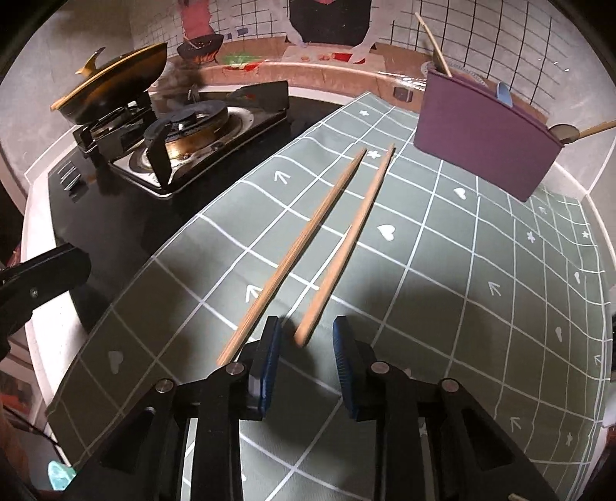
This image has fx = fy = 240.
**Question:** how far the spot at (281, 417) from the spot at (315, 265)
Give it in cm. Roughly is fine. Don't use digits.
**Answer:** nine centimetres

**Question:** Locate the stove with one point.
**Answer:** (184, 142)

